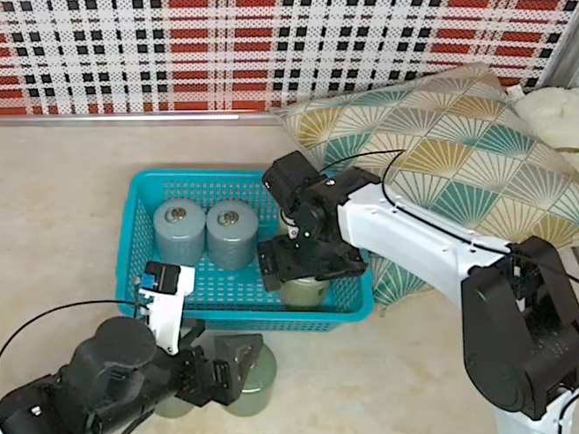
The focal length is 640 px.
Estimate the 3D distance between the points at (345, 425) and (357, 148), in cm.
40.2
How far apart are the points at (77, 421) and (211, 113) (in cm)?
80.8
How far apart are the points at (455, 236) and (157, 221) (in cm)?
49.2
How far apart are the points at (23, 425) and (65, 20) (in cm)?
75.0
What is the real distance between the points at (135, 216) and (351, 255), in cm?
32.7
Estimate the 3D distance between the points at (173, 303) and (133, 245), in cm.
29.7
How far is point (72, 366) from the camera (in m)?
0.574
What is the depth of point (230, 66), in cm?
122.3
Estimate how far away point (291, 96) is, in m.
1.276
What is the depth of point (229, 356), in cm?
65.1
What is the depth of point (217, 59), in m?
1.203
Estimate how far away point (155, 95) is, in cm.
126.9
